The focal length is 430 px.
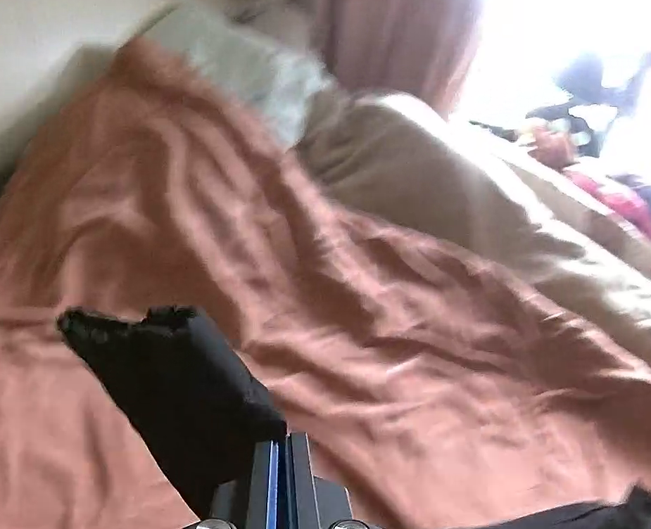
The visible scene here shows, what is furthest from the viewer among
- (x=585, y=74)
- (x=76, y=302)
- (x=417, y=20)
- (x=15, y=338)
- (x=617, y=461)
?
(x=585, y=74)

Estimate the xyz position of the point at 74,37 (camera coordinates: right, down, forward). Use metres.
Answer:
(-0.415, -0.420, 0.592)

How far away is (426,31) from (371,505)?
1.280 metres

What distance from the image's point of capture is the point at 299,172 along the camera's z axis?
661 mm

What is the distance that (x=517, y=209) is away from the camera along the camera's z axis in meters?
0.883

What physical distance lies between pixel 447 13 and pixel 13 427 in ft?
4.547

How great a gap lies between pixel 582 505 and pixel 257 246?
20.24 inches

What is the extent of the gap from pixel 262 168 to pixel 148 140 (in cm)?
17.0

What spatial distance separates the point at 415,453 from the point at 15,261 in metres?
0.499

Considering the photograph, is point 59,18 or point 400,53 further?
point 400,53

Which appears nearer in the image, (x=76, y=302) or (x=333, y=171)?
(x=76, y=302)

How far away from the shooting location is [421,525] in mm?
325

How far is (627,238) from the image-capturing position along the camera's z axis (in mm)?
1263

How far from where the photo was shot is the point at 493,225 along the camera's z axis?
33.53 inches

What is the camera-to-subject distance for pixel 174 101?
626 mm

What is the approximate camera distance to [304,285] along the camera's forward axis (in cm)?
55.4

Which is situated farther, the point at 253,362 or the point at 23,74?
the point at 23,74

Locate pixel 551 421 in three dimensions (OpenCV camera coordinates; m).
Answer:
(0.325, 0.206, 0.522)

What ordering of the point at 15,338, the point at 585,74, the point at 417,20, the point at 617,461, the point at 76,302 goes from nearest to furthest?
the point at 15,338 < the point at 76,302 < the point at 617,461 < the point at 417,20 < the point at 585,74

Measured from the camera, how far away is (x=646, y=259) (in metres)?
1.249

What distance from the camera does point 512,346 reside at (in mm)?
603

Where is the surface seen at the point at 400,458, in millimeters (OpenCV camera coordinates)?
(79, 189, 396)

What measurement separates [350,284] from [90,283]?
319mm
